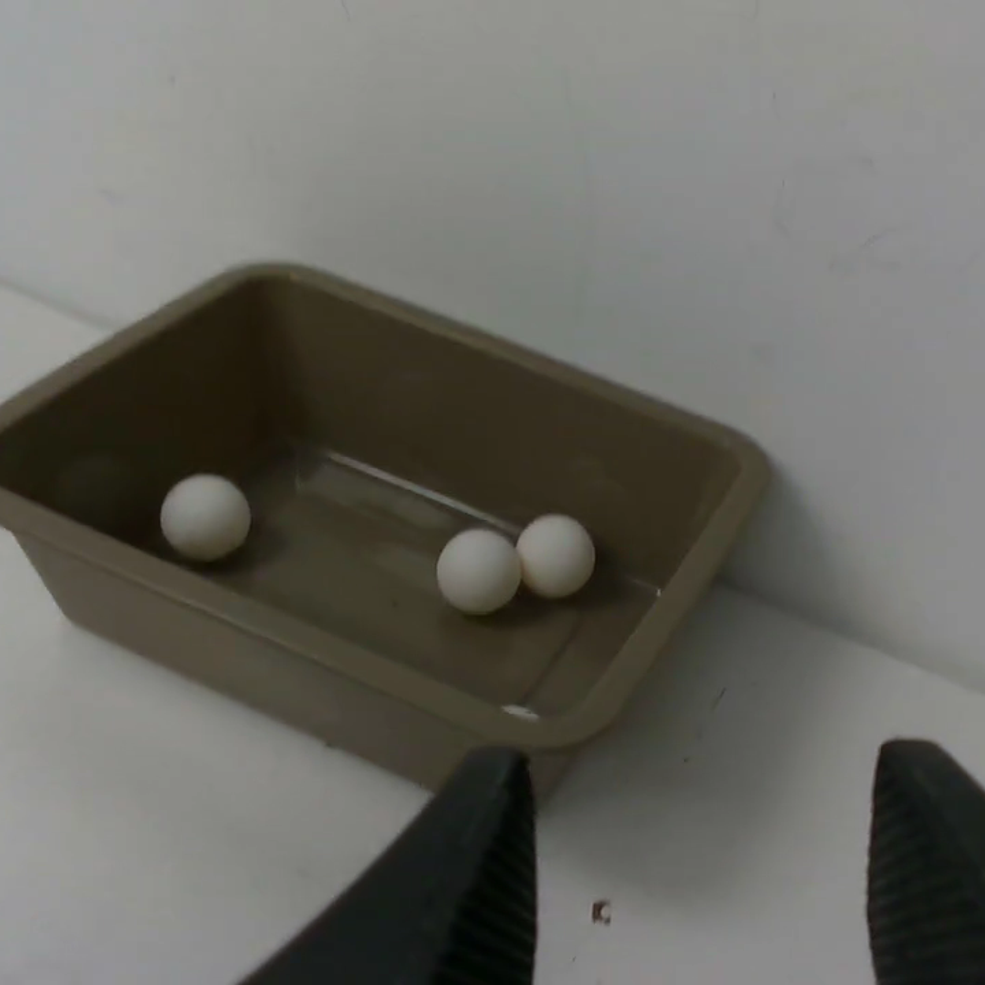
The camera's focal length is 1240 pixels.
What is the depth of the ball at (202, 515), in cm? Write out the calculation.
Physical size ≈ 4.1 cm
Opposite edges: (174, 486), (235, 548)
Size in the image = √((235 − 174)² + (548 − 486)²) = 87 px
Distance = focal length × physical size / size in the image = 1240 × 4.1 / 87 = 58.4 cm
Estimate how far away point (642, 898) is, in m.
0.512
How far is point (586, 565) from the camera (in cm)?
62.0
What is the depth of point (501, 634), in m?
0.611
